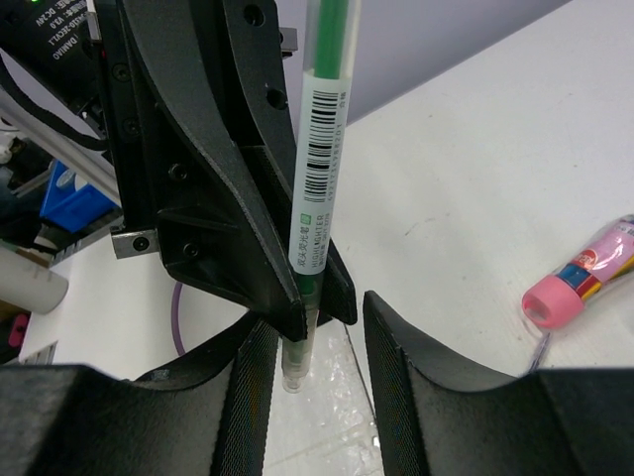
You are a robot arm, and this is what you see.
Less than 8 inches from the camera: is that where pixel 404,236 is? no
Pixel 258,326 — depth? 10.9 centimetres
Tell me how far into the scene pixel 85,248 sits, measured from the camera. 81.3 centimetres
